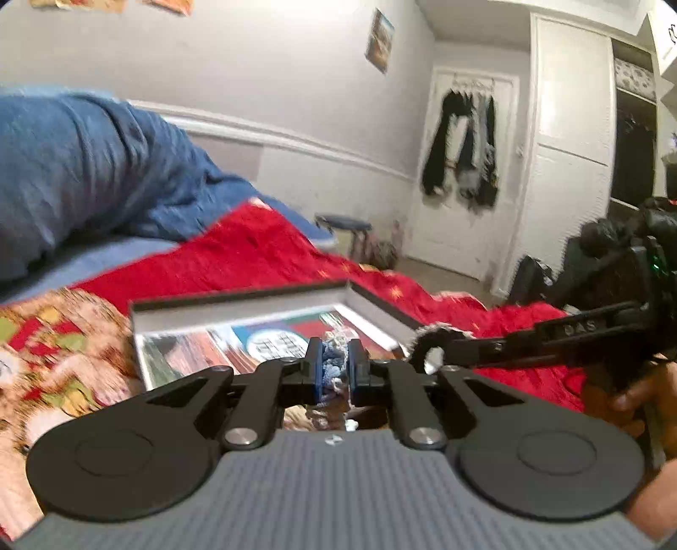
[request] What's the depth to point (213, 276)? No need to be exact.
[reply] 481 mm.
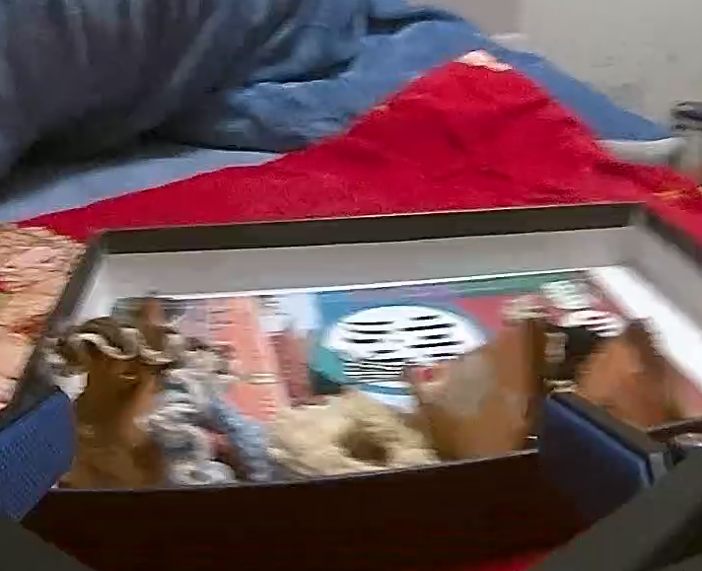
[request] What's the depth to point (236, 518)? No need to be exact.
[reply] 197 mm.
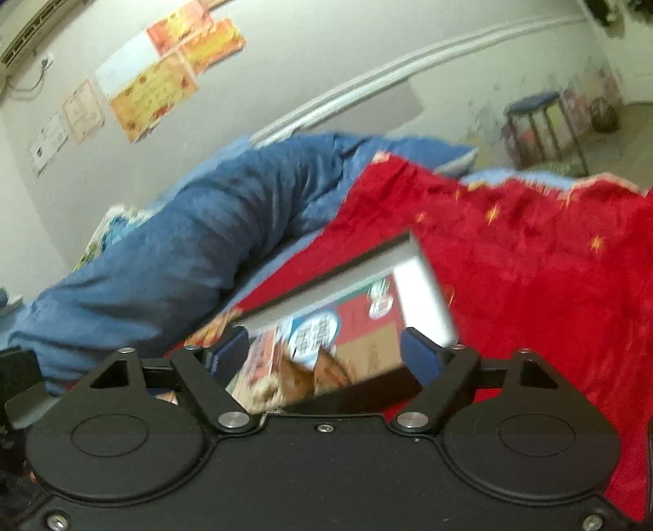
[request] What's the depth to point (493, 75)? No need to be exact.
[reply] 1147 mm.
